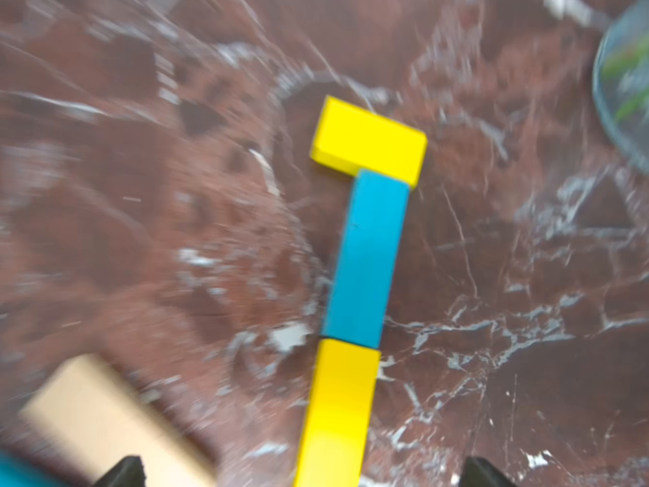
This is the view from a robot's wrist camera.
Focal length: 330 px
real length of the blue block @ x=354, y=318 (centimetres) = 8.9
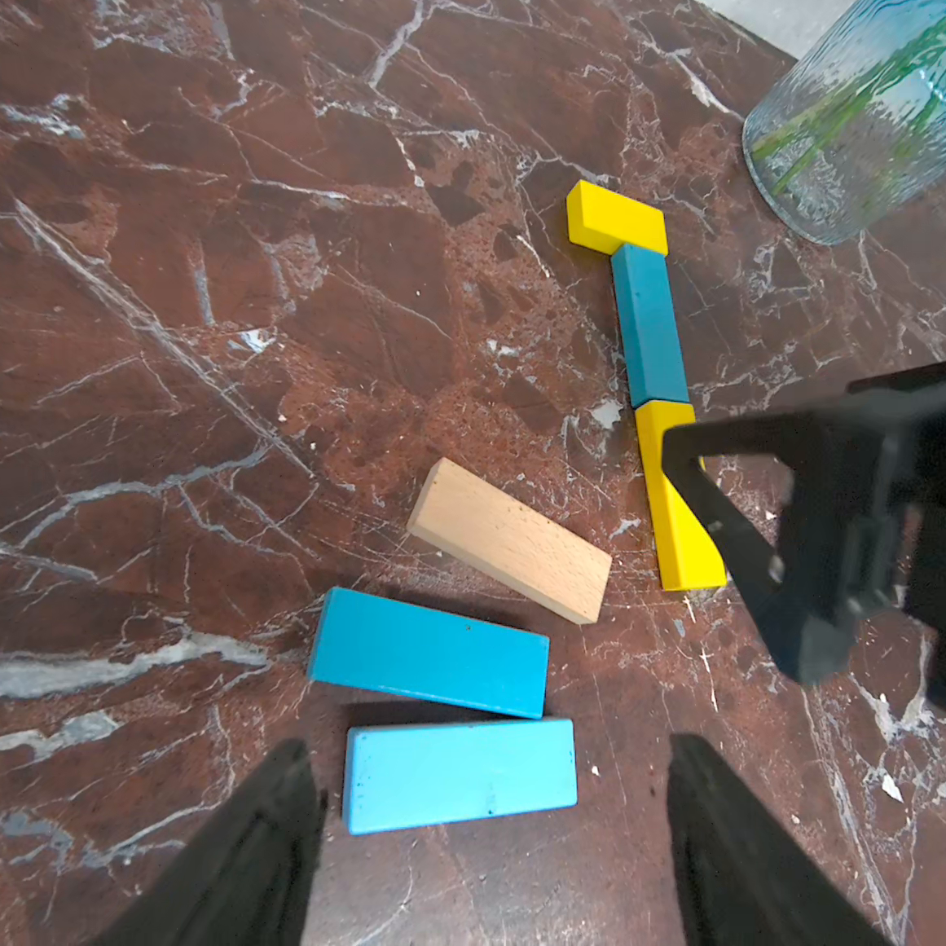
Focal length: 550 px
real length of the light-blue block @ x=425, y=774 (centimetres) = 8.7
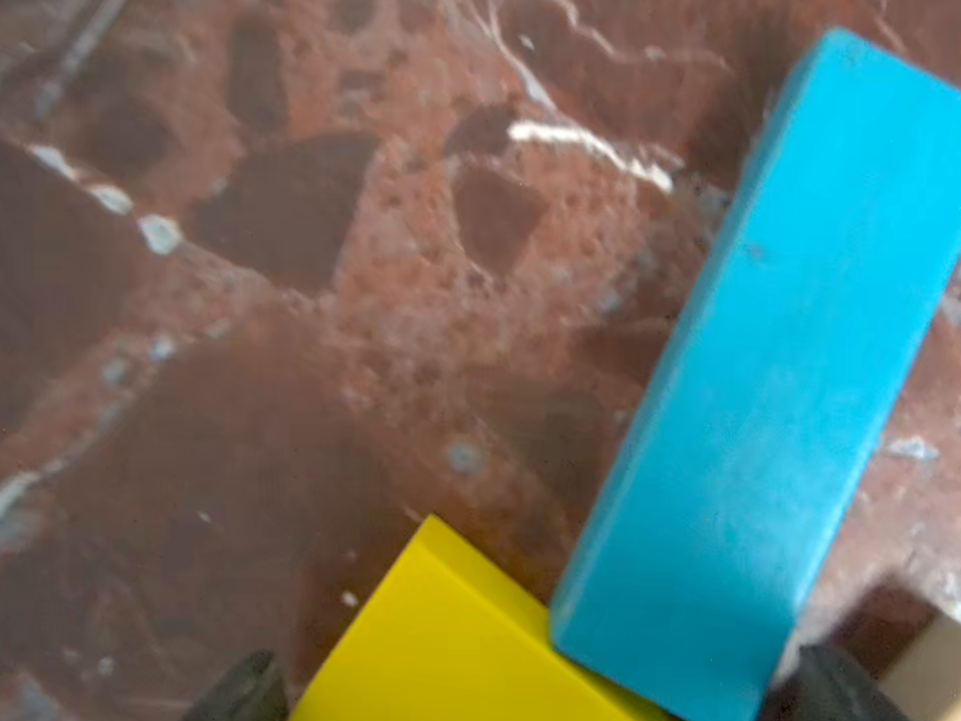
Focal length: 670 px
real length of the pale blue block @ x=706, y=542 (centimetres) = 9.0
